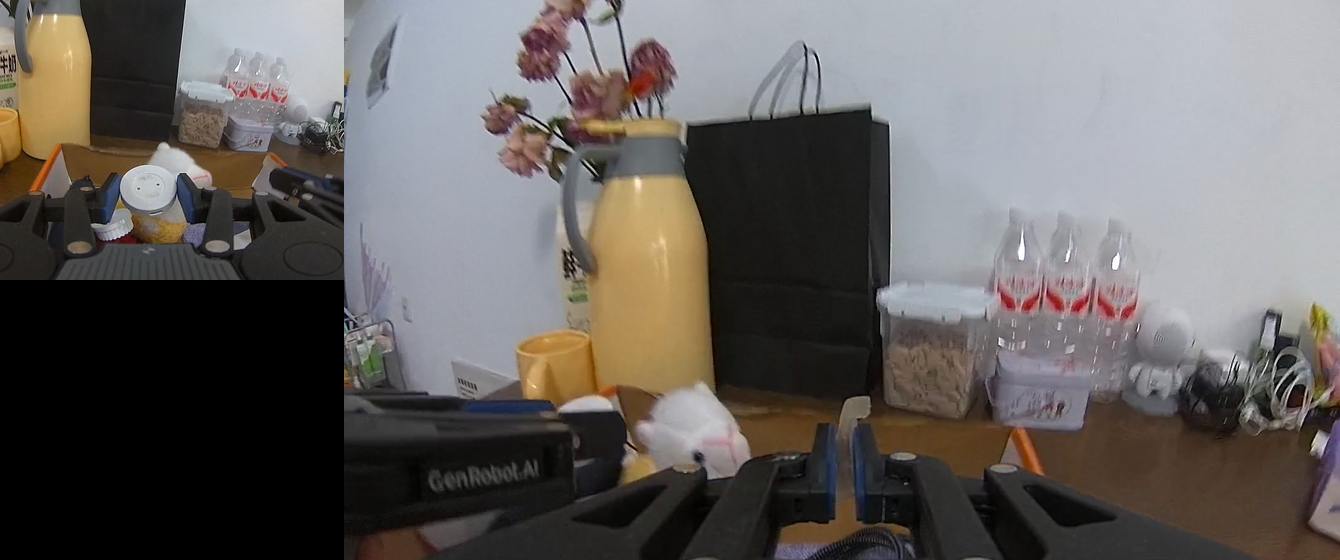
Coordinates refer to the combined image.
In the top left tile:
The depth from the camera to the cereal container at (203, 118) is 0.498 meters.
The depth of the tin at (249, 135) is 0.523 meters.
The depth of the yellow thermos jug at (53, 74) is 0.324 meters.
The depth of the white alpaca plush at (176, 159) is 0.213 meters.
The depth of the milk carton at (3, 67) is 0.379 meters.
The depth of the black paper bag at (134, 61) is 0.463 meters.
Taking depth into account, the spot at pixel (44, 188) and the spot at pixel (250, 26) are 0.591 meters apart.
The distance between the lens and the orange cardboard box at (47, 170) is 0.239 meters.
